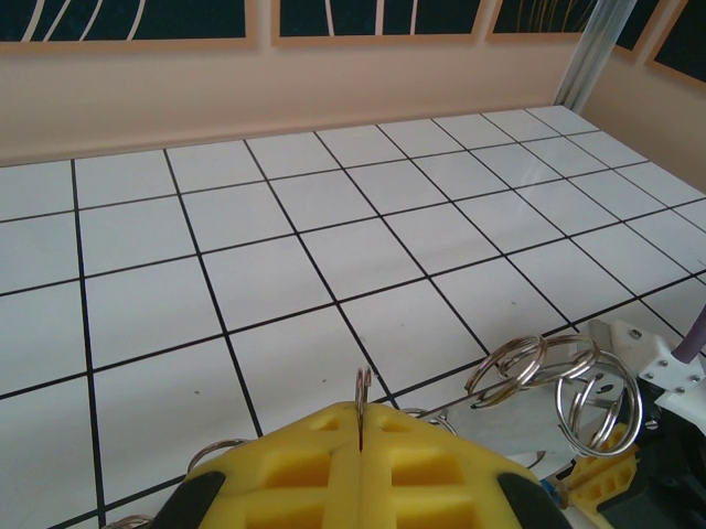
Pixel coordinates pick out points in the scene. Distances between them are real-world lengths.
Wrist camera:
**Give an estimate of the distance between pixel (138, 347) and pixel (602, 240).**
50.4cm

**Work out how far pixel (215, 489) is from the camera's viewpoint.**
6.0cm

**distance camera pixel (138, 347)**
33.6cm

